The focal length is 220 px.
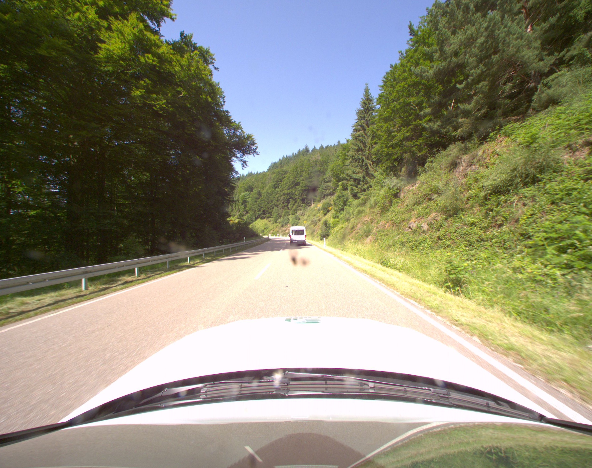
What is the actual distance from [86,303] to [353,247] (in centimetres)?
1762

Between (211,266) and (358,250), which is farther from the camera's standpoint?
(358,250)

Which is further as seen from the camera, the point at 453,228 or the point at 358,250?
the point at 358,250

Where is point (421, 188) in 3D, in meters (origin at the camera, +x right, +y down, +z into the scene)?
(11.24, -4.08, 20.55)

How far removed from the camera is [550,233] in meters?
5.95

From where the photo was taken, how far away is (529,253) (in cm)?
637

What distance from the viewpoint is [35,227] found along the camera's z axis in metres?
11.8

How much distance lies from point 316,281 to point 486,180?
1163 centimetres

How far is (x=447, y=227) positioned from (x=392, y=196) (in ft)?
42.2

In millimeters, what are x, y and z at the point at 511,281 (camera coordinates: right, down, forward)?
(5125, 1171, 5364)

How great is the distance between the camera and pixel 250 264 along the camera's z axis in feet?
38.1

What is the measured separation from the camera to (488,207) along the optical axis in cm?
1041

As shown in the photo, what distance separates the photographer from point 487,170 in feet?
34.8

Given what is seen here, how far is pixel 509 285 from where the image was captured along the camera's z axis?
5325 mm

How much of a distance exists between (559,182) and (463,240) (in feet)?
11.7

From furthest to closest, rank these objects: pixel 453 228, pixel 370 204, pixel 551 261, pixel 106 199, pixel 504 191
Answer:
1. pixel 370 204
2. pixel 106 199
3. pixel 453 228
4. pixel 504 191
5. pixel 551 261

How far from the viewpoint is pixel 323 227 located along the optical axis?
3953 centimetres

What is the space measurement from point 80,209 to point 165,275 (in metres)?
11.1

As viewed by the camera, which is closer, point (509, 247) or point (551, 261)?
point (551, 261)

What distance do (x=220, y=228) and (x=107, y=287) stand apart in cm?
5683

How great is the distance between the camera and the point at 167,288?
669 cm

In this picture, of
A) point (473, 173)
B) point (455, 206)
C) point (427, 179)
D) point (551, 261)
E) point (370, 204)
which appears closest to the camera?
point (551, 261)

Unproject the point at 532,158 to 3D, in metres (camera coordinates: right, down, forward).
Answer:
(8.97, -2.84, 8.56)
